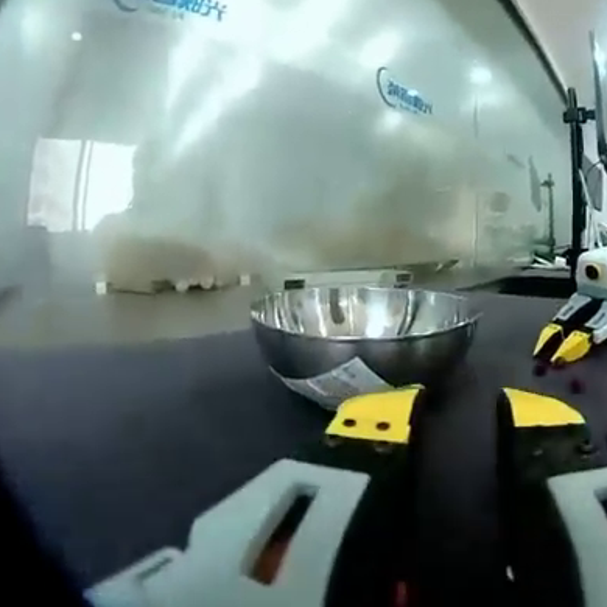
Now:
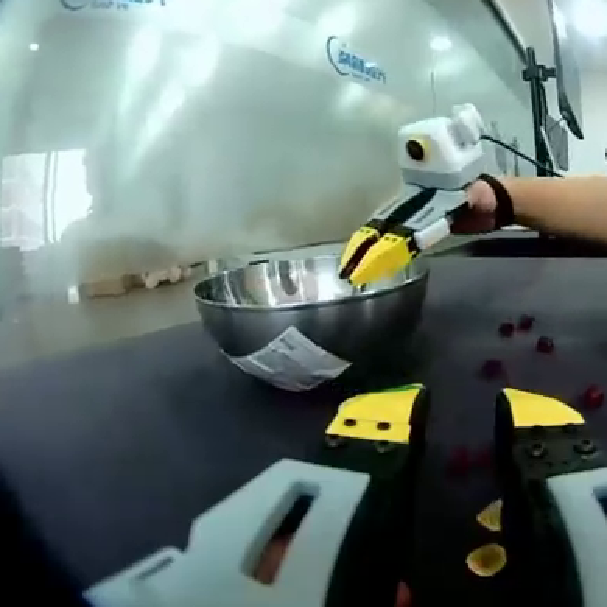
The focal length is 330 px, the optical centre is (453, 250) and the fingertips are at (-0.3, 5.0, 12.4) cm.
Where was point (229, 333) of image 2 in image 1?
[282, 355]
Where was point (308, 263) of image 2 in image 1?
[361, 294]
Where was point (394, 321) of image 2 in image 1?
[446, 358]
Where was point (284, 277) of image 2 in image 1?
[333, 305]
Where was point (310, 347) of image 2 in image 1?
[371, 377]
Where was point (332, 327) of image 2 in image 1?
[391, 361]
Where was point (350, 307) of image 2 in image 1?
[408, 344]
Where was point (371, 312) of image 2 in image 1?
[425, 349]
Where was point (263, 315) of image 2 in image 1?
[319, 343]
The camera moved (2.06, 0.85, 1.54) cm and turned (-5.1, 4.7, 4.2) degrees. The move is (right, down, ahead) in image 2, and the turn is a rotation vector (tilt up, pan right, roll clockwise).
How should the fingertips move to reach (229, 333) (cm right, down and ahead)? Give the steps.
Same point in image 1: (282, 355)
Lens distortion: too large to triangulate
Estimated depth: about 16.6 cm
Right of the camera: about -13.9 cm
Down from the camera: about 5.2 cm
From the fingertips = (right, down, depth) - fingertips = (-13.9, 5.2, 16.6) - (-0.3, 5.0, 12.4) = (-13.6, 0.2, 4.2) cm
Between the fingers? no
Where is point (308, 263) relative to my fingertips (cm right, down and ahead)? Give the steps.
Same point in image 1: (361, 294)
Lens distortion: too large to triangulate
Estimated depth: about 32.0 cm
Right of the camera: about -15.0 cm
Down from the camera: about 1.4 cm
From the fingertips = (right, down, depth) - fingertips = (-15.0, 1.4, 32.0) - (-0.3, 5.0, 12.4) = (-14.7, -3.6, 19.6) cm
Between the fingers? no
